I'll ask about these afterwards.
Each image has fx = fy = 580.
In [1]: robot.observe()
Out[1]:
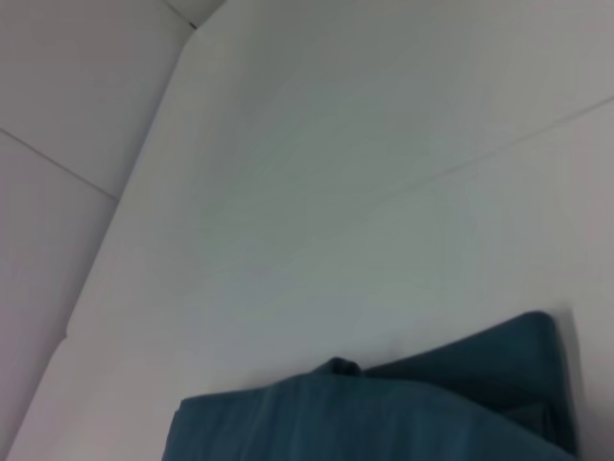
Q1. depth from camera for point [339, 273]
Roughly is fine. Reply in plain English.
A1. 385 millimetres from the camera.

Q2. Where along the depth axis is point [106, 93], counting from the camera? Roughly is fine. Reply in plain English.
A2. Estimated at 910 millimetres.

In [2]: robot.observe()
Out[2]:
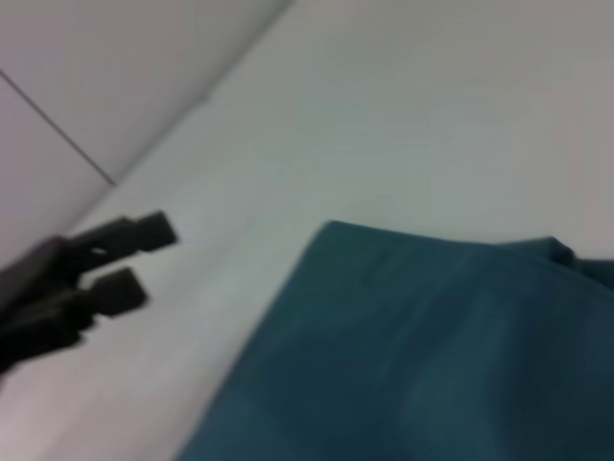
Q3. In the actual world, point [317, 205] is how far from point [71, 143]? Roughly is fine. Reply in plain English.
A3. Roughly 409 millimetres in a straight line.

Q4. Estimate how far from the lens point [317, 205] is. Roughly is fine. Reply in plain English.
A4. It's about 453 millimetres away.

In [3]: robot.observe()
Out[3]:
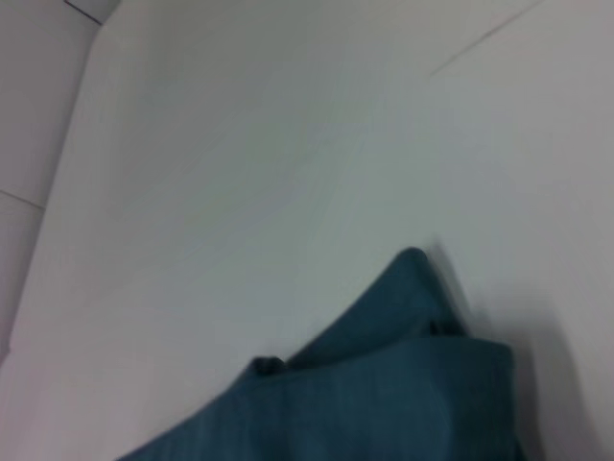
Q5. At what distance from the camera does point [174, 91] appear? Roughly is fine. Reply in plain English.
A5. It's 643 millimetres away.

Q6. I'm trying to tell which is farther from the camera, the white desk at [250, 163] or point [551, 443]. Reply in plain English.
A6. The more distant is the white desk at [250, 163].

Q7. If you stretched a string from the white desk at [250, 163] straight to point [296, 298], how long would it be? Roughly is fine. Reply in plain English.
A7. Roughly 147 millimetres in a straight line.

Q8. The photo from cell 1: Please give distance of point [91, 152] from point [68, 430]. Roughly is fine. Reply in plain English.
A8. My estimate is 438 millimetres.

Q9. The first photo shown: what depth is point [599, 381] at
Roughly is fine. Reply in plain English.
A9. It's roughly 229 millimetres from the lens.

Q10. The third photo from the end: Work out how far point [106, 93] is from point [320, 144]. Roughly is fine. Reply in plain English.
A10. Roughly 545 millimetres in a straight line.

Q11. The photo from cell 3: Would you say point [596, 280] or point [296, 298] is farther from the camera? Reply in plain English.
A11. Point [296, 298], it's more distant.

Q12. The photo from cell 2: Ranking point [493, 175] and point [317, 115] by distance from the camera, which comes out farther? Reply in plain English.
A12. Point [317, 115] is farther.

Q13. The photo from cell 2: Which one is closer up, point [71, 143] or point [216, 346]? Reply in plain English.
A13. Point [216, 346] is closest.

